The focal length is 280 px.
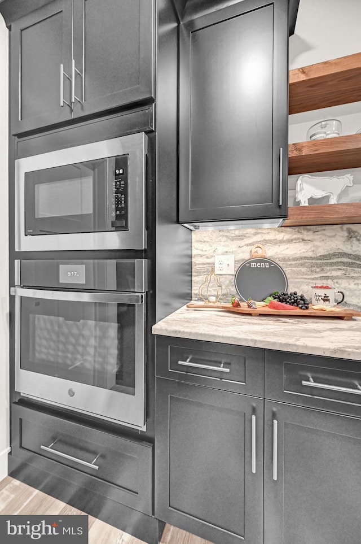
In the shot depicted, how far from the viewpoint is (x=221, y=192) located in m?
1.37

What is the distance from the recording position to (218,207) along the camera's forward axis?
4.52 feet

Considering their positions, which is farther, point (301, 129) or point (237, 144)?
point (301, 129)

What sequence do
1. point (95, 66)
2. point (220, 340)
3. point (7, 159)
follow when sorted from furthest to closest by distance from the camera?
point (7, 159) → point (95, 66) → point (220, 340)

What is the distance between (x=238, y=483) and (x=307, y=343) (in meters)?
0.61

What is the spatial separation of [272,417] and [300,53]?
6.15ft

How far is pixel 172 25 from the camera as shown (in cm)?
134

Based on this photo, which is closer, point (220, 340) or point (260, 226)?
point (220, 340)

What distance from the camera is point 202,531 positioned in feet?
3.67

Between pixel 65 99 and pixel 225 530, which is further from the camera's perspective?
pixel 65 99

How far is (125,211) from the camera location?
123 centimetres

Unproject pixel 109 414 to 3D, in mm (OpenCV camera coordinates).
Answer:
(-322, 649, 1267)

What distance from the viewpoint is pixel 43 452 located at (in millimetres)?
1471

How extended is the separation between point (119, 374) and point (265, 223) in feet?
3.33

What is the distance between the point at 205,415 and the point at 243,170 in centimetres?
109

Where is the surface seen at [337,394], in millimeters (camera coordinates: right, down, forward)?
(512, 399, 907)

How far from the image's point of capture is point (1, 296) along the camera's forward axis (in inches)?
61.0

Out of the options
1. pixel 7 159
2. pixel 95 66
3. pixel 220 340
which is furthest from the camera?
pixel 7 159

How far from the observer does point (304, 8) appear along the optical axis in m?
1.57

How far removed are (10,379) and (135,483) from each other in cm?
90

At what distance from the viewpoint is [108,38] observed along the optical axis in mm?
1278

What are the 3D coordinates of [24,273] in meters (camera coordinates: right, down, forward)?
(-0.84, 0.01, 1.49)

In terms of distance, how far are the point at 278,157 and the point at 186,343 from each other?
3.01 ft
